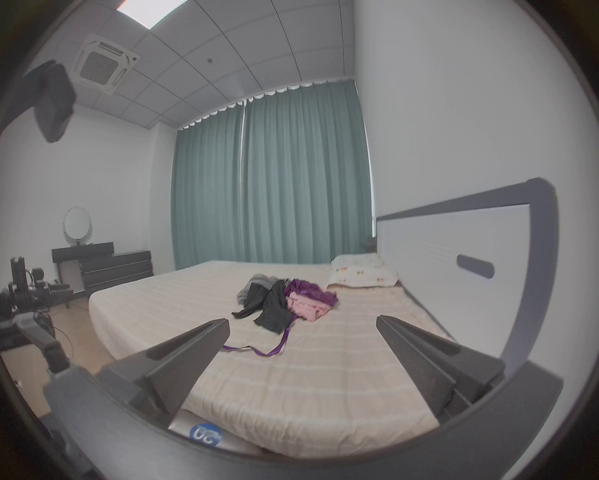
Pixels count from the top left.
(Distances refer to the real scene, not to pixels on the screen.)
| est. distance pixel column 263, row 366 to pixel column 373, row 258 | 3.9 feet |
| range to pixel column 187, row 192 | 7.8 feet |
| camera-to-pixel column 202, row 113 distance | 7.0 feet |
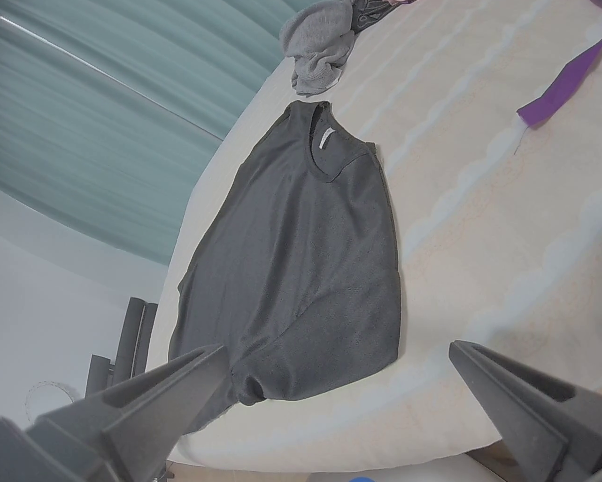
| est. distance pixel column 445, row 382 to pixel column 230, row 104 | 5.9 feet |
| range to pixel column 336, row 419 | 0.5 feet |
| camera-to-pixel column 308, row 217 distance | 0.9 feet |
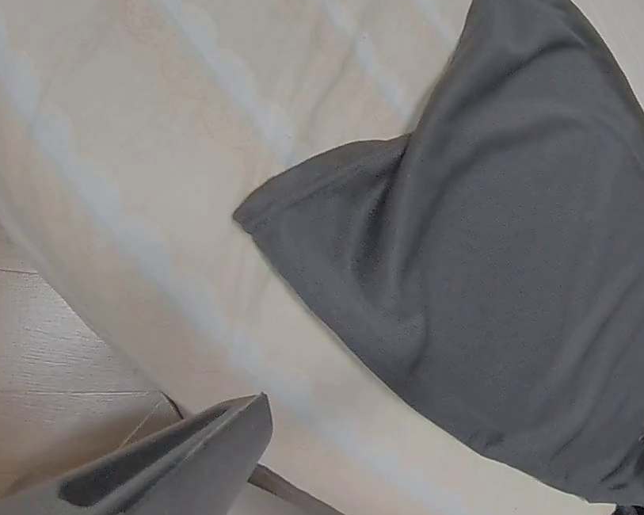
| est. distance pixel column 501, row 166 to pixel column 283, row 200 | 0.5 feet |
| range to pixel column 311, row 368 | 0.6 feet |
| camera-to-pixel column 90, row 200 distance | 0.5 feet |
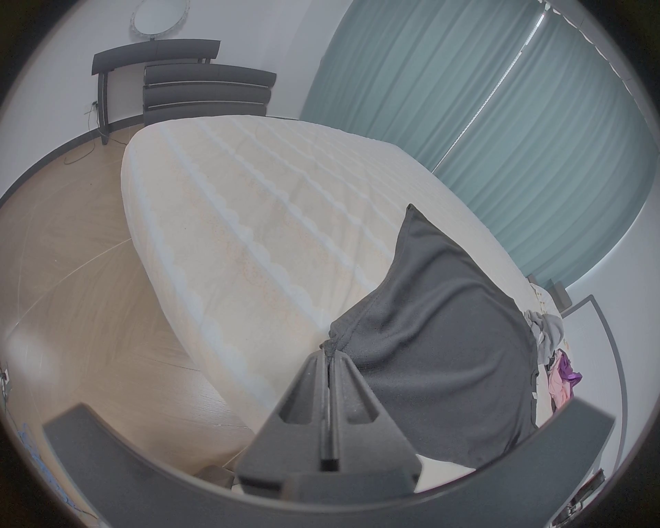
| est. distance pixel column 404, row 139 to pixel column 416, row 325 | 5.6 feet |
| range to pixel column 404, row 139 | 4.3 feet |
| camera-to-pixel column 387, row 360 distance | 0.5 feet |
